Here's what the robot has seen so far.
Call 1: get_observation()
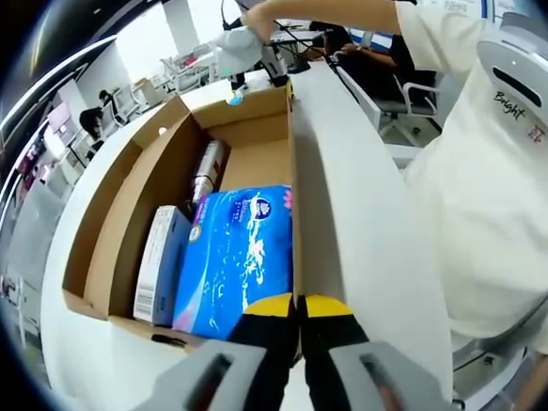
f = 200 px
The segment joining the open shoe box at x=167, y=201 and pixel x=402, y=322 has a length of 27.9 centimetres.
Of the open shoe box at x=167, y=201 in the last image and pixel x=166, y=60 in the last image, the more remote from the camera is pixel x=166, y=60 in the last image.
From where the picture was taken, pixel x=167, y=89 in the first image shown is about 332.5 centimetres away.
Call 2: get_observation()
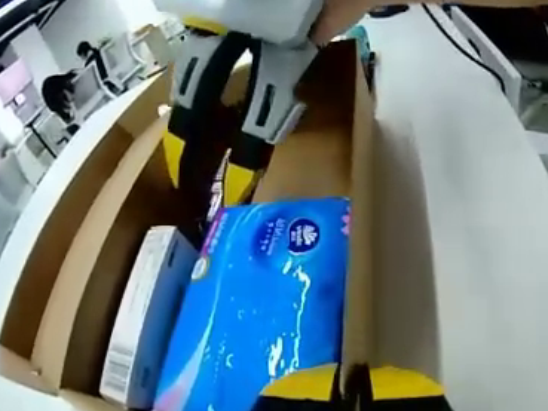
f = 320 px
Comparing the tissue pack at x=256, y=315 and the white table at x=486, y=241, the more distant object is the white table.
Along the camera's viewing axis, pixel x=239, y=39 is 17.8 centimetres out.
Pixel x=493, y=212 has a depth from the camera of 18.3 centimetres.
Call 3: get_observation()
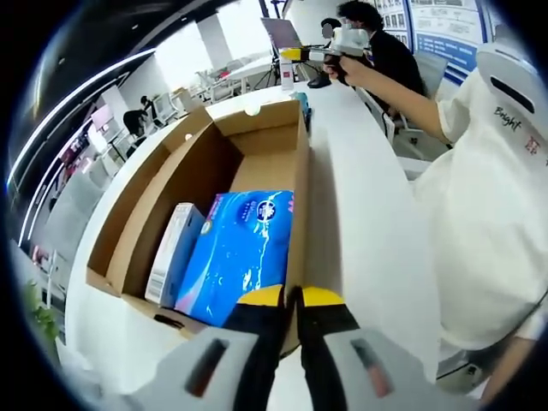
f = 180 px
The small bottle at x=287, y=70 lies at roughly 32.5 centimetres from the camera.
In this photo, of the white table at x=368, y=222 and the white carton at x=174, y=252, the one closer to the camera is the white carton.
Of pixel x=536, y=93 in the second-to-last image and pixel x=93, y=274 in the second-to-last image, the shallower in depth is pixel x=93, y=274 in the second-to-last image.
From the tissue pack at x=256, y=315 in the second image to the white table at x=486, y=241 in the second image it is 15.7 centimetres.
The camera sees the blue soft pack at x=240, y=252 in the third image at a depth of 13.7 centimetres.
